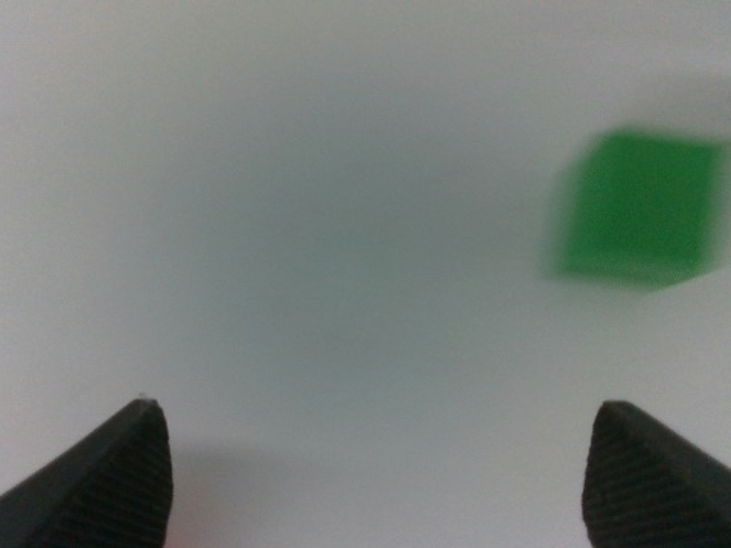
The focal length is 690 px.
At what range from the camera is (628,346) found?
1.026ft

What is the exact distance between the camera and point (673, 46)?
0.338 meters

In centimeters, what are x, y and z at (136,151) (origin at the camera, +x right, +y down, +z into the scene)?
(-11.1, -5.9, 32.8)

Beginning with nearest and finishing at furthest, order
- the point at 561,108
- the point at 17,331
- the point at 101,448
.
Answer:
the point at 101,448 < the point at 17,331 < the point at 561,108

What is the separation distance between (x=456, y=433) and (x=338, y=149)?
14.2cm

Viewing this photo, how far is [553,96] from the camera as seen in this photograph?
333 mm

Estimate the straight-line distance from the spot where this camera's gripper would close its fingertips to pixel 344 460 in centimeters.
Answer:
19.0

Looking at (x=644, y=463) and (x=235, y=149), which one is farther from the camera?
(x=235, y=149)

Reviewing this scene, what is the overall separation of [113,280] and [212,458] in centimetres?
9.5

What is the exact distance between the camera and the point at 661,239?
26.6 cm

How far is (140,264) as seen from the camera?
31.8 centimetres

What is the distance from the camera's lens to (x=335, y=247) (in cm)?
32.0

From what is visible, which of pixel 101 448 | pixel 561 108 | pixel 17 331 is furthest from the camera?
pixel 561 108

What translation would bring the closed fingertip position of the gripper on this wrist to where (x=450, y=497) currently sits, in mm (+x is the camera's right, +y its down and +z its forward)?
(36, 64, 181)

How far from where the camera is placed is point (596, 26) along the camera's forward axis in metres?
0.340

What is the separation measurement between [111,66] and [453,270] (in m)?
0.195

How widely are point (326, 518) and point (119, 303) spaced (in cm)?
13.5

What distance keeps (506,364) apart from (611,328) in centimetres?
5.0

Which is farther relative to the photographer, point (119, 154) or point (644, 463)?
point (119, 154)

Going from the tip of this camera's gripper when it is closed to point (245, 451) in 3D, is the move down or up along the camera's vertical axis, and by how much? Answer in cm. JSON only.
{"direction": "down", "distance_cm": 4.6}

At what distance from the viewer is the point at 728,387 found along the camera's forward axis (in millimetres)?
310

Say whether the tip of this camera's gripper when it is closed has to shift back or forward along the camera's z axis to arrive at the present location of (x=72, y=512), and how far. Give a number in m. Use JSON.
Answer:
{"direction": "back", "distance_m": 0.037}

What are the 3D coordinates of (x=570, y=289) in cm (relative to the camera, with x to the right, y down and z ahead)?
(9.2, 0.7, 31.7)

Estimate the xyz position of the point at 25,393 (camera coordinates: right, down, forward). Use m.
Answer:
(-0.155, 0.054, 0.307)

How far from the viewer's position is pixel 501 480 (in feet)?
0.989

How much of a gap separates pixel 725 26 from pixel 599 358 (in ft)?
0.567
